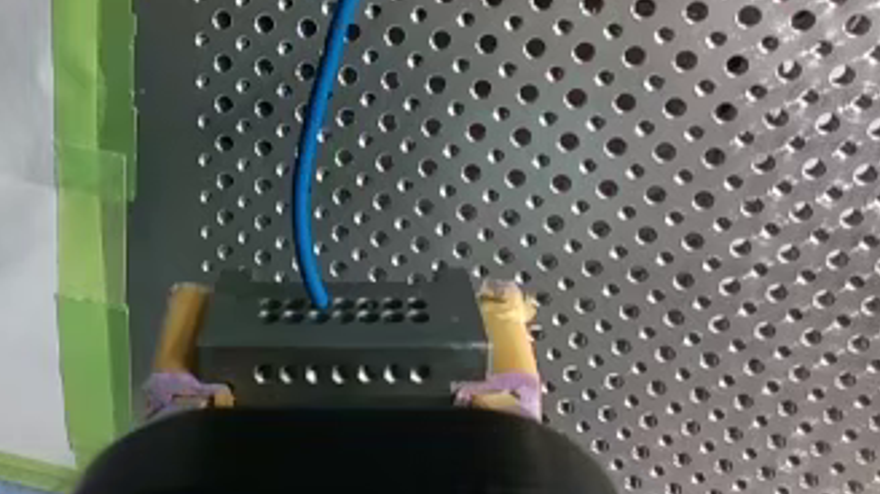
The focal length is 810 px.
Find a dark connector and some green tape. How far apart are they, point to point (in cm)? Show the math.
Dark connector: pixel (328, 369), depth ~ 9.3 cm
Green tape: pixel (92, 122), depth ~ 39.8 cm
Offset in the image plane ~ 13.2 cm
Depth offset = 39.8 - 9.3 = 30.5 cm
Straight-line distance = sqrt(offset in the image plane**2 + depth offset**2) = sqrt(13.2**2 + 30.5**2) = 33.2 cm
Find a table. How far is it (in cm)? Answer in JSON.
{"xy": [594, 186], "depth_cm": 35.7}
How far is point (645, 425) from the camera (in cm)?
40.3
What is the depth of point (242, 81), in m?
0.377
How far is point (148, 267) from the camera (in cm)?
42.8
